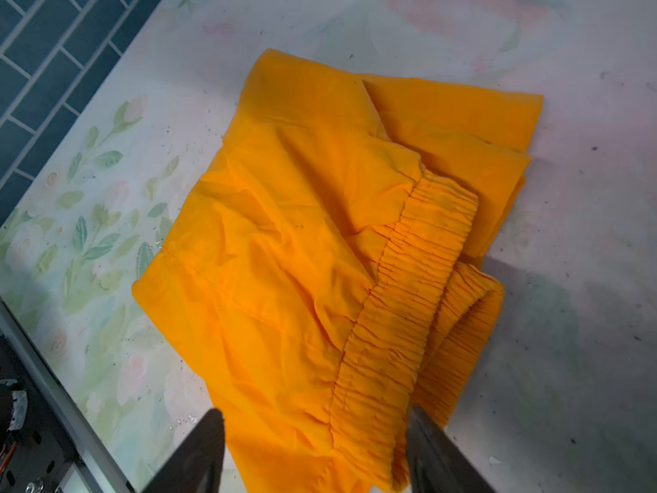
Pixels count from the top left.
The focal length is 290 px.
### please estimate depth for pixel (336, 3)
35.6 centimetres from the camera.

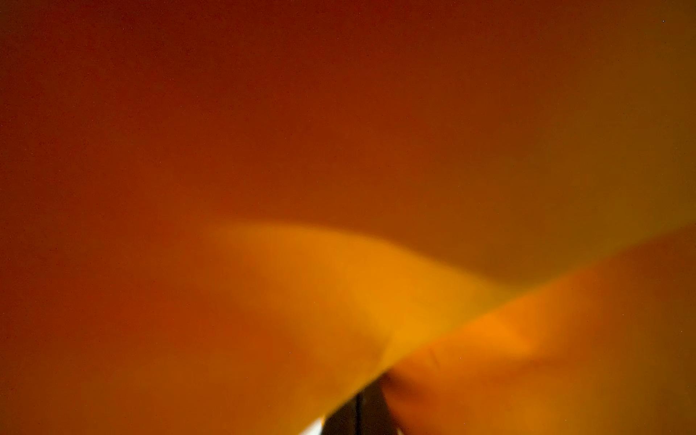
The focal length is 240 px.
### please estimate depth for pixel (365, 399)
7.1 centimetres from the camera.

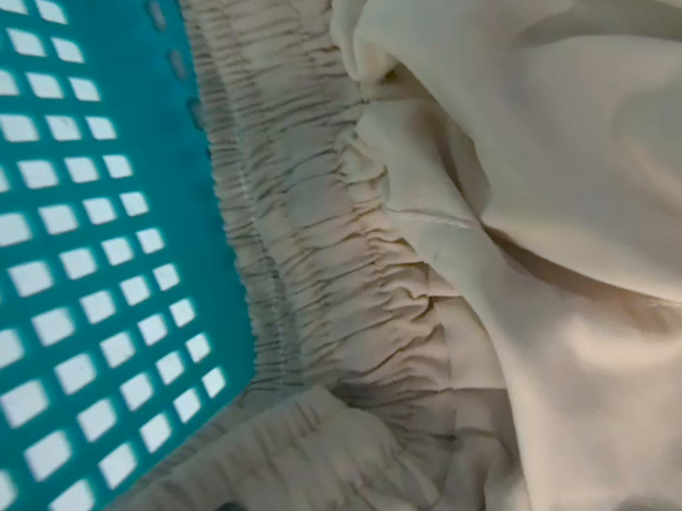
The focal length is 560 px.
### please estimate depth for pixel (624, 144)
12.1 centimetres from the camera.

